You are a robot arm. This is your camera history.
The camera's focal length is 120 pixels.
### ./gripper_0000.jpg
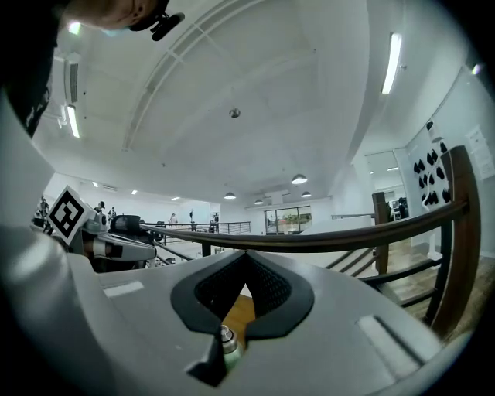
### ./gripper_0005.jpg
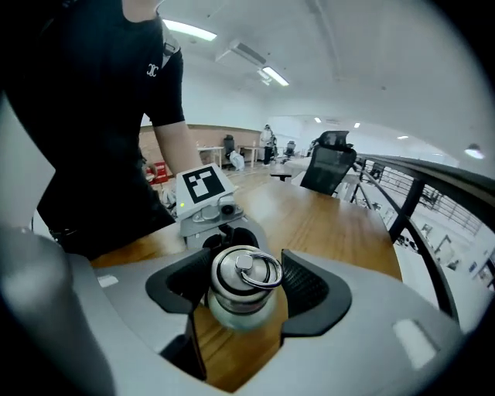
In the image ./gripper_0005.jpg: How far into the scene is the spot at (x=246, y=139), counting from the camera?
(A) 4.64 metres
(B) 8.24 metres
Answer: A
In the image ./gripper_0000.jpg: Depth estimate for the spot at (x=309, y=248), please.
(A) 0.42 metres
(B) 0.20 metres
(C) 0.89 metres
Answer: A
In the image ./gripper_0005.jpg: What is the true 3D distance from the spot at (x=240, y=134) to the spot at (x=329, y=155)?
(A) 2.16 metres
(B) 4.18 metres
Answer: B
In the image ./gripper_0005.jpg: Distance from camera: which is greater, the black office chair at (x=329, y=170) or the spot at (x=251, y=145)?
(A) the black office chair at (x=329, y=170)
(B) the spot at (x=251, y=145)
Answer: B
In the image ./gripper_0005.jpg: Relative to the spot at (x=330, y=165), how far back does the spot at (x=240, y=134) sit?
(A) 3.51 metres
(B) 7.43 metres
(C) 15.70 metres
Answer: A
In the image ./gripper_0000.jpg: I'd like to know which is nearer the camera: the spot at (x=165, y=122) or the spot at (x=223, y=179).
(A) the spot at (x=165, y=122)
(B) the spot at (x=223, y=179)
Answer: A
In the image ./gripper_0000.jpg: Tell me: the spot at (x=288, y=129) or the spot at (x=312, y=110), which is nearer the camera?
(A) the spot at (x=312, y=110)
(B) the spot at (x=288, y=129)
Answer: A
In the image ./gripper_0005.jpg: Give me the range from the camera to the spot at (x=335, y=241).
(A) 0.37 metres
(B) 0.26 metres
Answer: B
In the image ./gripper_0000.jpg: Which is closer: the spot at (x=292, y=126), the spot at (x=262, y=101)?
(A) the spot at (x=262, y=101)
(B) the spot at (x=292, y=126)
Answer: A
